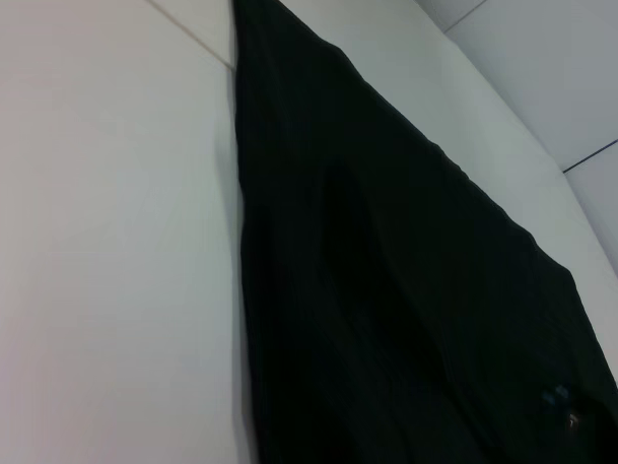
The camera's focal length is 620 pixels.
The spot at pixel column 71, row 292 and the spot at pixel column 307, row 90: which one is nearer to the camera?
A) the spot at pixel column 307, row 90
B) the spot at pixel column 71, row 292
B
The spot at pixel column 194, row 300 and the spot at pixel column 453, row 196: which one is nearer to the camera?
A) the spot at pixel column 453, row 196
B) the spot at pixel column 194, row 300
B
The spot at pixel column 56, row 85 and the spot at pixel column 46, row 408: which one is nearer to the camera?
A) the spot at pixel column 56, row 85
B) the spot at pixel column 46, row 408
B
Give me the direct distance from the spot at pixel column 56, row 85 to the spot at pixel column 71, row 292.
A) 2.5 centimetres
B) 8.5 centimetres
C) 15.6 centimetres
D) 4.6 centimetres
B
Report the depth value at the spot at pixel column 367, row 342.
A) 18.1 centimetres
B) 47.3 centimetres
C) 29.3 centimetres
D) 11.2 centimetres
C
What is the true 3D distance from the spot at pixel column 194, row 300 to the spot at pixel column 46, row 408?
A) 12.3 centimetres
B) 7.2 centimetres
C) 21.1 centimetres
D) 36.3 centimetres
B
